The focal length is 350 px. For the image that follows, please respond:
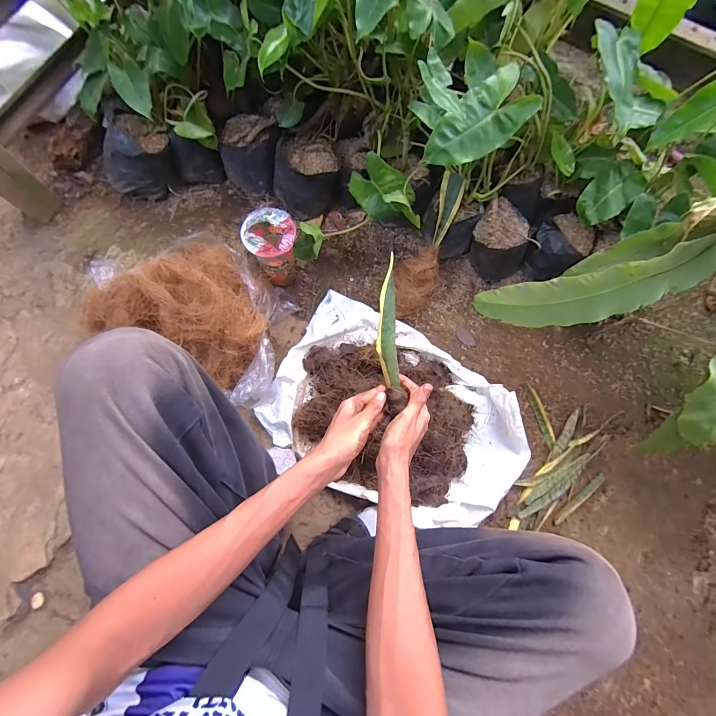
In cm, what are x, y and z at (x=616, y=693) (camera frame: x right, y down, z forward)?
(45.3, 58.9, 61.7)

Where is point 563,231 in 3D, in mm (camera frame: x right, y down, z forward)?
(401, -247, 685)

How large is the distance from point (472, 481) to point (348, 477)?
0.230 meters

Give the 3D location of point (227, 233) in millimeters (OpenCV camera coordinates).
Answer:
(-289, -277, 780)

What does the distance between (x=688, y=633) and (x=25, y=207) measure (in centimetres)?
150.0

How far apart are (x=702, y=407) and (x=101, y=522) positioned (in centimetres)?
77.8

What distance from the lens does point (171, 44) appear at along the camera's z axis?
58.3 centimetres

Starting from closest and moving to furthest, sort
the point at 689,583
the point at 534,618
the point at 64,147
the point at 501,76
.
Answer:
1. the point at 534,618
2. the point at 501,76
3. the point at 689,583
4. the point at 64,147

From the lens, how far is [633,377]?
733mm

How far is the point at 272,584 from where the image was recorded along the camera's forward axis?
41.5 centimetres

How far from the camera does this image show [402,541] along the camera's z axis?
390 millimetres

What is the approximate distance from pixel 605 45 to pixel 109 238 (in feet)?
3.041

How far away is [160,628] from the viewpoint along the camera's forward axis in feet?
0.991

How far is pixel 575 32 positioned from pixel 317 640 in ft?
3.271

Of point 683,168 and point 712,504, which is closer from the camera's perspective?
point 683,168

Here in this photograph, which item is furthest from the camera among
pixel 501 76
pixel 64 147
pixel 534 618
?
pixel 64 147

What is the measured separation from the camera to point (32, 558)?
63.6 cm

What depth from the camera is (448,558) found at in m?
0.414

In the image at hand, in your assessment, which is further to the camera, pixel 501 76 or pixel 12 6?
pixel 12 6

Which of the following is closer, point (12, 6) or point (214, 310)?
point (214, 310)

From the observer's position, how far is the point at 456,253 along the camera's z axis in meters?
0.738

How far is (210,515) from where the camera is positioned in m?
0.368

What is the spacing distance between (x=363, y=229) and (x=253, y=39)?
0.366 metres
